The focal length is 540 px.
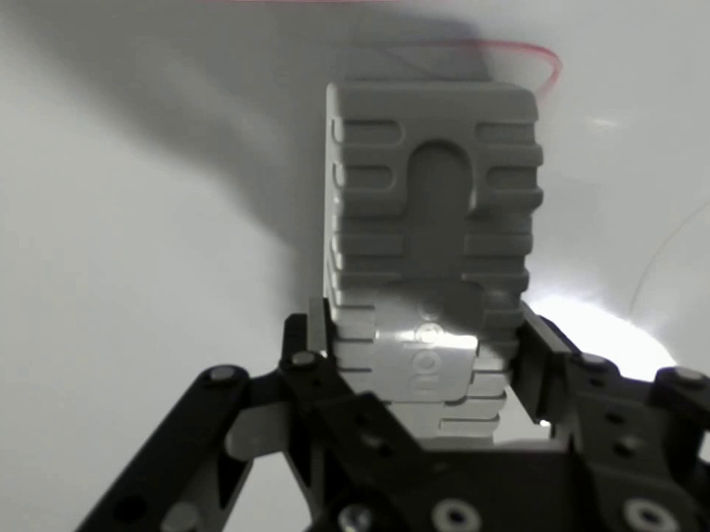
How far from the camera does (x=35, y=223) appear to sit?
190 millimetres

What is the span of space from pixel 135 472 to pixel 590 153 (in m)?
0.15

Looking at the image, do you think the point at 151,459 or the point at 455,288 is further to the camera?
the point at 455,288

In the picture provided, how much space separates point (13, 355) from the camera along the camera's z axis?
0.22 meters

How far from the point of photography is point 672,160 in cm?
16.6

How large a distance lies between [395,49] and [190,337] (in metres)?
0.13

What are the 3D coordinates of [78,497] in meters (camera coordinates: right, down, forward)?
(-0.135, 0.113, 0.257)

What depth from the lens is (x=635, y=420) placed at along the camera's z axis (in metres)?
0.10

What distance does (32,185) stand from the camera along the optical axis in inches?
7.20

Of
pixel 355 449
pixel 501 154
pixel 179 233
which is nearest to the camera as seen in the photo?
pixel 355 449

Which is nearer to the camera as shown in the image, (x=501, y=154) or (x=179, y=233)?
(x=501, y=154)

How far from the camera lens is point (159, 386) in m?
0.22

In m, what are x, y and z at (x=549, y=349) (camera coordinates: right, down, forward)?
(0.048, 0.021, 0.138)

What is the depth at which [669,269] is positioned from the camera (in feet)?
0.60

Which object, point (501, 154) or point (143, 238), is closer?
point (501, 154)

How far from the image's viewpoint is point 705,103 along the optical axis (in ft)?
0.52

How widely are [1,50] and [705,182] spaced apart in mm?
219

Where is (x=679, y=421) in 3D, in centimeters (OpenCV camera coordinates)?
(6.9, 3.3, 11.9)

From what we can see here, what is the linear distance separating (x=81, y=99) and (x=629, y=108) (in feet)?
0.55

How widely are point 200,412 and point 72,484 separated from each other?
0.20 meters

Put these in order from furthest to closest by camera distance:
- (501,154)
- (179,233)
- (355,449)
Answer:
1. (179,233)
2. (501,154)
3. (355,449)

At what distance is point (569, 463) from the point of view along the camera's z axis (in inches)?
3.78

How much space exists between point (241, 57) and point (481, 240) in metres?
0.09
